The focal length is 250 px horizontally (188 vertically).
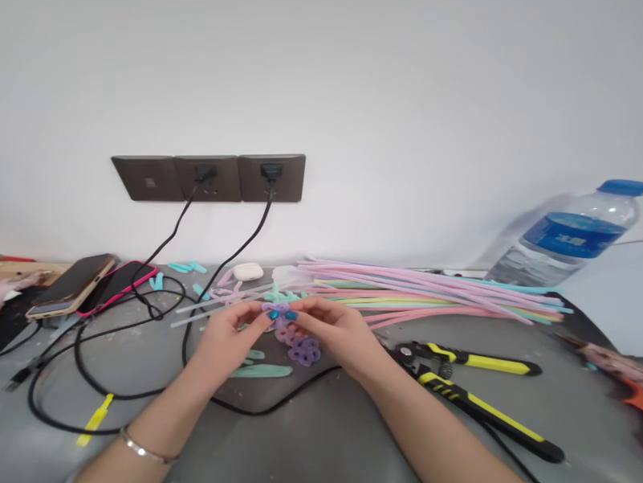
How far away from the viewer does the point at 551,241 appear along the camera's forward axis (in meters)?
0.405

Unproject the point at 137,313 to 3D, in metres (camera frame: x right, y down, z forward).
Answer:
(-0.285, 0.151, 0.330)

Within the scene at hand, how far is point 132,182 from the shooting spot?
297 millimetres

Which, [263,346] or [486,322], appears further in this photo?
[486,322]

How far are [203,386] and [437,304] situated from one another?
13.22 inches

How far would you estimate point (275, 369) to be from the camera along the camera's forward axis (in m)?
0.291

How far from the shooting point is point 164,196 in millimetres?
317

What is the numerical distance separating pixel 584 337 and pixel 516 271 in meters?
0.123

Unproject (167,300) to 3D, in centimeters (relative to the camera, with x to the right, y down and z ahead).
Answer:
(-24.9, 12.8, 35.7)

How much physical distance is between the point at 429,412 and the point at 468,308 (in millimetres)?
199

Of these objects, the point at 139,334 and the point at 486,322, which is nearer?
the point at 139,334

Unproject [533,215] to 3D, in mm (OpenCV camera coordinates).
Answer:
(271, -46, 426)

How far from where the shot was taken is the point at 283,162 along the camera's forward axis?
1.022 ft

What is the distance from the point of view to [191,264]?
43.5 centimetres

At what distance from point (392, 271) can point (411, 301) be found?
0.192 feet

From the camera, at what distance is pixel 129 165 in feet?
0.926

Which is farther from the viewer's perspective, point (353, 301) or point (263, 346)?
point (353, 301)

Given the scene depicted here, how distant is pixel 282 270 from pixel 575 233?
0.362m

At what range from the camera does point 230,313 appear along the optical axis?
0.271m

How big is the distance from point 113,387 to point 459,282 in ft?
1.560

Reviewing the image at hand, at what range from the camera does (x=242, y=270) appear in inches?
16.13
